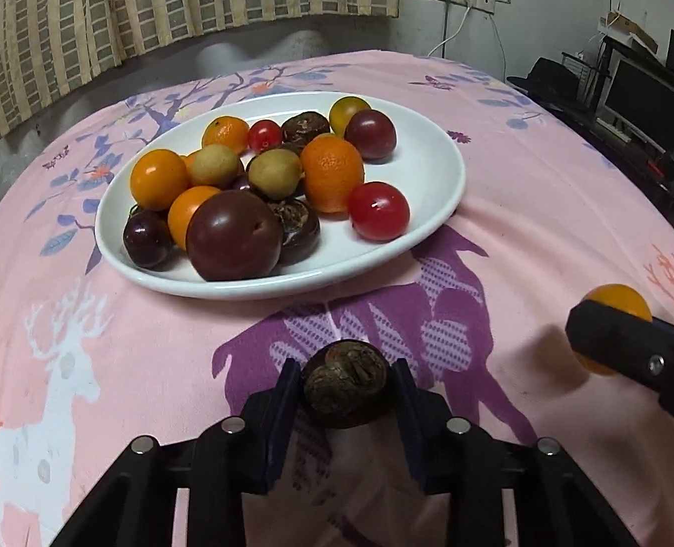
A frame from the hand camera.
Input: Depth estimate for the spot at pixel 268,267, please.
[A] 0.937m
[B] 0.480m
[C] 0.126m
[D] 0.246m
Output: [C]
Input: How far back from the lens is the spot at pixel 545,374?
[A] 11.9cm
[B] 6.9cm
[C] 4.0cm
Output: [A]
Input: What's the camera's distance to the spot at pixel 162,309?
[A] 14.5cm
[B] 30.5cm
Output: [A]
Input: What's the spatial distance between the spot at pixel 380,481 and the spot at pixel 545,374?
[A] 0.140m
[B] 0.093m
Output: [B]
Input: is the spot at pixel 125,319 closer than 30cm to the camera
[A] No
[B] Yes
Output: [B]
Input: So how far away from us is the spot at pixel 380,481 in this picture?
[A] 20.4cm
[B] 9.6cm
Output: [B]
